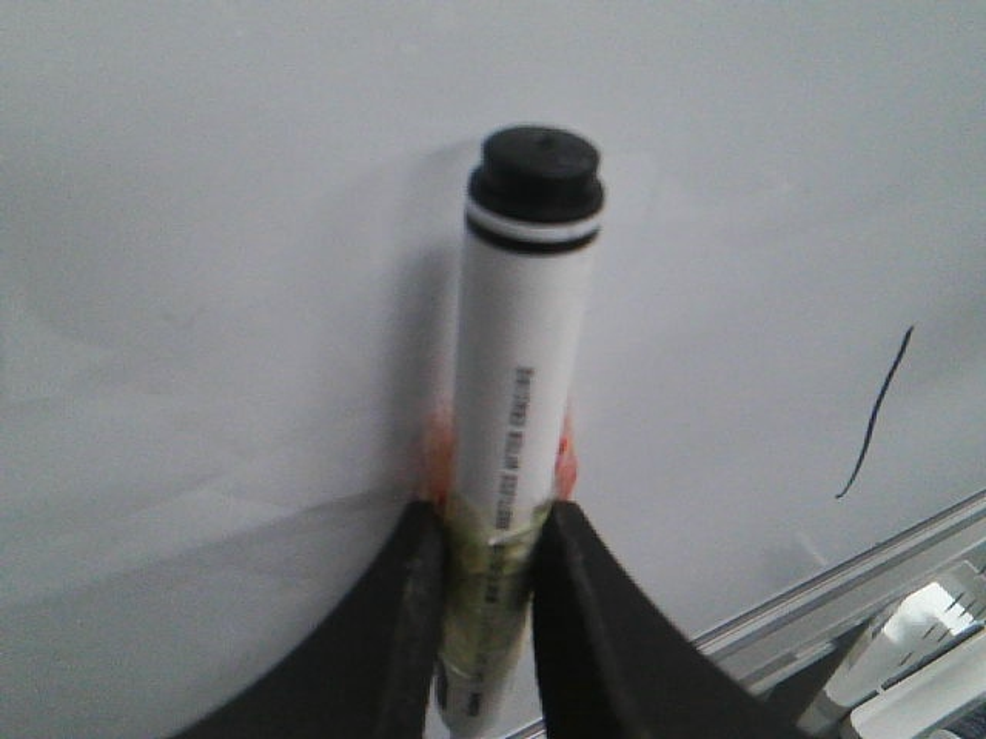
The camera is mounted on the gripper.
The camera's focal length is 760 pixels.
<question>how should u move the fingers to reach the marker located at (535, 191) (side, height, depth)
(a) 0.4 cm right, 5.9 cm up, 2.1 cm back
(b) 0.4 cm right, 5.9 cm down, 2.1 cm back</question>
<answer>a</answer>
